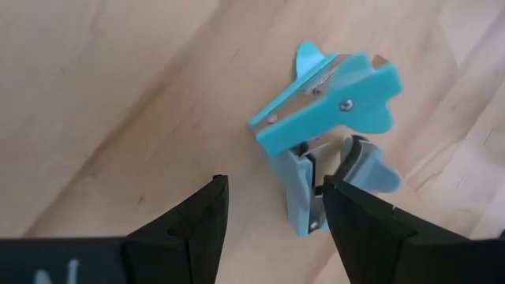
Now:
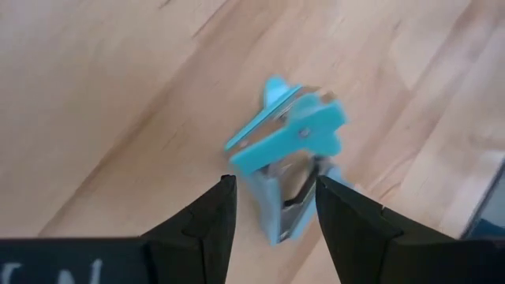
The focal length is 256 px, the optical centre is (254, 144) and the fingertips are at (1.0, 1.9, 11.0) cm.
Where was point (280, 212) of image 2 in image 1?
[311, 199]
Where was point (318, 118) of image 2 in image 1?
[365, 87]
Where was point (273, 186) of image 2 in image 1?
[305, 169]
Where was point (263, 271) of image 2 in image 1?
[289, 264]
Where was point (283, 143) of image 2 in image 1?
[320, 118]
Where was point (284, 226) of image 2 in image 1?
[312, 217]
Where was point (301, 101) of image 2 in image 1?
[347, 64]
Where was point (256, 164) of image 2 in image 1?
[286, 143]
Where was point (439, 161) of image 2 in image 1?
[485, 148]
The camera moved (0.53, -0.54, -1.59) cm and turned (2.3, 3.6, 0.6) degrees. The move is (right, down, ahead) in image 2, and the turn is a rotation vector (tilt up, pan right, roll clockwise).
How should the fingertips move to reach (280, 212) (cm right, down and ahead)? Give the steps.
In image 1: (311, 199)
Lens distortion: small
Without the rotation = (311, 199) rotated by (-2.3, -3.6, -0.6) degrees = (295, 209)
Disparity in x = 295 − 280 = 15 px
Pixels from centre = 295 − 254 = 41 px
Depth = (focal length × move right − pixels from centre × move ahead) ÷ disparity = (256 × 0.53 − 41 × (-1.59)) ÷ 15 = (135.68 − (-65.19)) ÷ 15 = 200.87 ÷ 15 = 13.4 cm
Right of the camera = (x − centre x) × depth ÷ focal length = (280 − 254) × 13.4 ÷ 256 = 1.4 cm
Down from the camera = (y − centre y) × depth ÷ focal length = (212 − 144) × 13.4 ÷ 256 = 3.6 cm
Offset = (right, down, depth) − fingertips = (1.4, 3.6, 13.4) − (1.0, 1.9, 11.0) = (0.4, 1.7, 2.4) cm
Between the fingers? no
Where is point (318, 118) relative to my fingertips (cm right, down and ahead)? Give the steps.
In image 1: (365, 87)
Lens distortion: small
Without the rotation = (365, 87) rotated by (-2.3, -3.6, -0.6) degrees = (345, 98)
Disparity in x = 345 − 318 = 27 px
Pixels from centre = 345 − 254 = 91 px
Depth = (focal length × move right − pixels from centre × move ahead) ÷ disparity = (256 × 0.53 − 91 × (-1.59)) ÷ 27 = (135.68 − (-144.69)) ÷ 27 = 280.37 ÷ 27 = 10.4 cm
Right of the camera = (x − centre x) × depth ÷ focal length = (318 − 254) × 10.4 ÷ 256 = 2.6 cm
Down from the camera = (y − centre y) × depth ÷ focal length = (118 − 144) × 10.4 ÷ 256 = -1.1 cm
Offset = (right, down, depth) − fingertips = (2.6, -1.1, 10.4) − (1.0, 1.9, 11.0) = (1.6, -3.0, -0.6) cm
Between the fingers? no
